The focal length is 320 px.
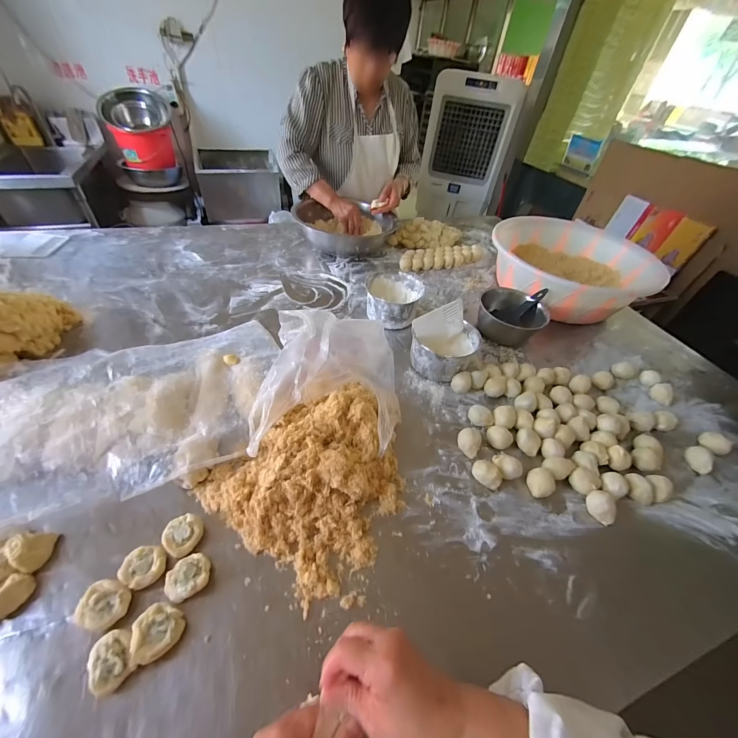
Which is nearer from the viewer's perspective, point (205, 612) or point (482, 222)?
point (205, 612)

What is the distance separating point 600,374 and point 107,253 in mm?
1380

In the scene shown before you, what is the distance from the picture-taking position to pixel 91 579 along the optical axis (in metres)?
0.422

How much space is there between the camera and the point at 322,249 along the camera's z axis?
1076mm

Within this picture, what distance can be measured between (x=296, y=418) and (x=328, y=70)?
1.162m

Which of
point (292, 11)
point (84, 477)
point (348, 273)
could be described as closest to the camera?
point (84, 477)

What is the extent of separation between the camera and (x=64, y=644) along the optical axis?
374 mm

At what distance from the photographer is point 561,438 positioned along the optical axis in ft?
2.022

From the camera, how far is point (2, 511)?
42.9cm

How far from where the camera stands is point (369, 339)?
0.695 metres

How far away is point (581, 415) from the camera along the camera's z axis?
0.643 meters

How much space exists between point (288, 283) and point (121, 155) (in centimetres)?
180.3

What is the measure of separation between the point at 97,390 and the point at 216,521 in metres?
0.326

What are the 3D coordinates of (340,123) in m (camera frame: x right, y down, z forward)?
(-0.099, -0.850, 1.106)

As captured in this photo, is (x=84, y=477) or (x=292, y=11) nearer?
(x=84, y=477)

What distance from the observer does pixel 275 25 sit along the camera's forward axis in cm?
183.5

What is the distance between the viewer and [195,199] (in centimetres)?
213.5

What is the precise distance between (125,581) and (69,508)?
5.68 inches

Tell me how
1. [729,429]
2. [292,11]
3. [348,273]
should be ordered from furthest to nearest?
[292,11] > [348,273] > [729,429]

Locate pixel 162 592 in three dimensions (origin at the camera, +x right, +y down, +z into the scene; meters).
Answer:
(-0.268, 0.289, 0.413)

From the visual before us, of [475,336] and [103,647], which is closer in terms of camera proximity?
[103,647]

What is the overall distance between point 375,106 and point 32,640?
1.495m

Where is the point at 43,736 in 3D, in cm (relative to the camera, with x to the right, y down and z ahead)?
(-33.3, 37.6, 32.7)
